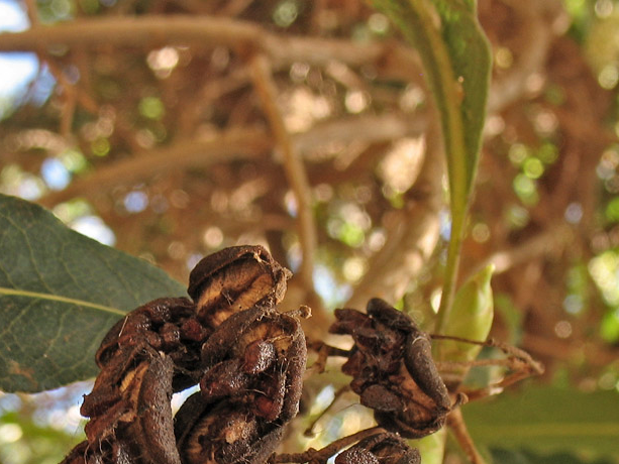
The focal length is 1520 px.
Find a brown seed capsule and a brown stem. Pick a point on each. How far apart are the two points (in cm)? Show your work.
Brown seed capsule: at (240, 399), depth ~ 16.7 cm
Brown stem: at (289, 170), depth ~ 25.1 cm
Gap across the image ~ 4.0 cm
Depth gap = 25.1 - 16.7 = 8.4 cm
Straight-line distance = sqrt(gap across the image**2 + depth gap**2) = sqrt(4.0**2 + 8.4**2) = 9.3 cm
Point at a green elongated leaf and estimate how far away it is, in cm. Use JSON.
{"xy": [611, 428], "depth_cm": 26.6}
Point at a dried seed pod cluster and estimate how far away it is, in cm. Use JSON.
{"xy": [227, 458], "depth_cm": 16.6}
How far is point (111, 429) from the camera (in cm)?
16.4
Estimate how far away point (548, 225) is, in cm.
38.5
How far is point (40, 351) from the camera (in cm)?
20.8
